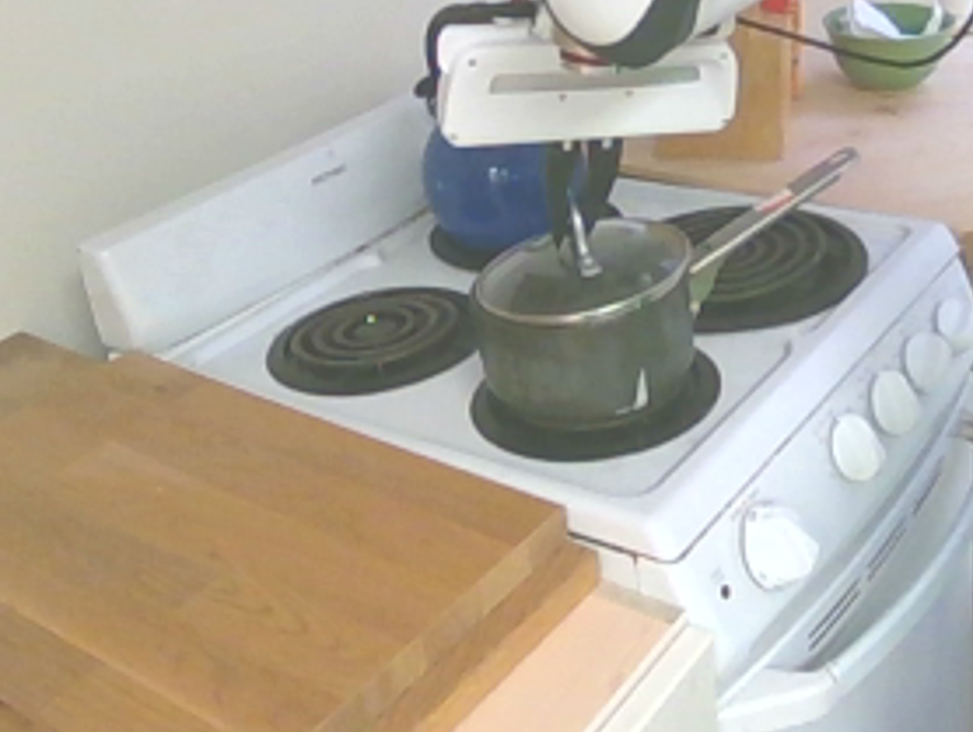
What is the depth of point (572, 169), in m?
0.956
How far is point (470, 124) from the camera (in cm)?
90.9
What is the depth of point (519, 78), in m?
0.900
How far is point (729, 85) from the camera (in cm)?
93.0
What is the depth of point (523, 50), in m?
0.887
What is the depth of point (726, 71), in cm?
92.1
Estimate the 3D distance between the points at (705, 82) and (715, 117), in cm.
2.9
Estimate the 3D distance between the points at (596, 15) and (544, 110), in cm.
19.7
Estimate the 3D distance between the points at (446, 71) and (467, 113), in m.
0.031
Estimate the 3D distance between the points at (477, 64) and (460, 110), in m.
0.034
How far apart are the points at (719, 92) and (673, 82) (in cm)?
3.2
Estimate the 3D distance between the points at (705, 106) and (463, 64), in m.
0.169
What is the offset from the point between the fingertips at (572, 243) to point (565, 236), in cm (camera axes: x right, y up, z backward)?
-0.5, 0.5, 1.9
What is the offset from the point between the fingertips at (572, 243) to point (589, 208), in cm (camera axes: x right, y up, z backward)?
1.2, 2.5, 2.9
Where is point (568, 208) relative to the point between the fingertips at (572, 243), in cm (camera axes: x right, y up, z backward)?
-0.2, 2.5, 3.3
